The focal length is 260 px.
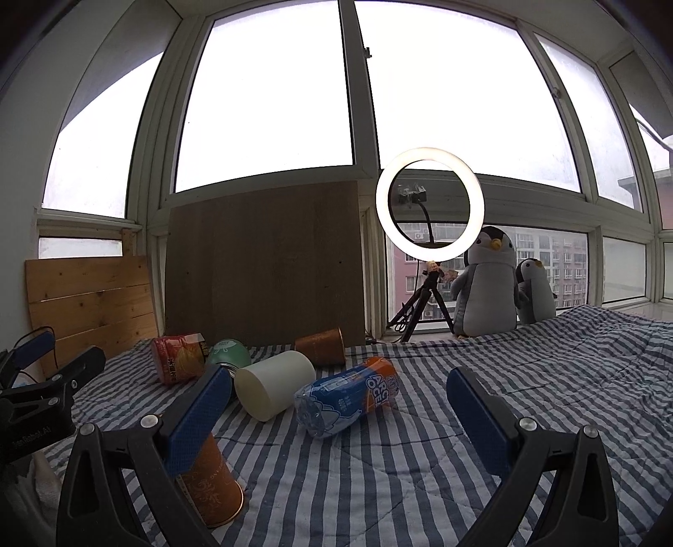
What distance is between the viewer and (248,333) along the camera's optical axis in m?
0.599

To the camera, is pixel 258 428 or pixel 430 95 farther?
pixel 430 95

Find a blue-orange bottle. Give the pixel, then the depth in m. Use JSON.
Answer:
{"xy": [347, 396], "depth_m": 0.264}

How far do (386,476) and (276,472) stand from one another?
10.2 cm

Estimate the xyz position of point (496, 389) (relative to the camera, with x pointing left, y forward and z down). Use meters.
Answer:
(-0.236, 0.312, 0.145)

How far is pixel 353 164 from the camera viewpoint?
2.089ft

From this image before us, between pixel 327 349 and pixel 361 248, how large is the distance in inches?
10.41

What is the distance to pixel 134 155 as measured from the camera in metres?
0.598

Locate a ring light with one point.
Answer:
(429, 211)

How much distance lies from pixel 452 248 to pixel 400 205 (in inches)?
6.76

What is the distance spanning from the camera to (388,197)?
0.574 meters

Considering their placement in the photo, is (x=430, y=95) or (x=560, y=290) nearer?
(x=430, y=95)

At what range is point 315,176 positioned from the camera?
63.7 centimetres

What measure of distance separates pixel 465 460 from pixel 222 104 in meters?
1.048

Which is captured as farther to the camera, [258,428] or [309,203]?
[309,203]

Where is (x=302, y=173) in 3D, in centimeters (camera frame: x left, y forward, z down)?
(9.3, 63.9, -31.4)

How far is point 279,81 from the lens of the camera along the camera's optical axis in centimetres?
62.5

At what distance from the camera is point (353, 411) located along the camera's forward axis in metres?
0.262

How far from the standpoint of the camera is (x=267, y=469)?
0.201 meters
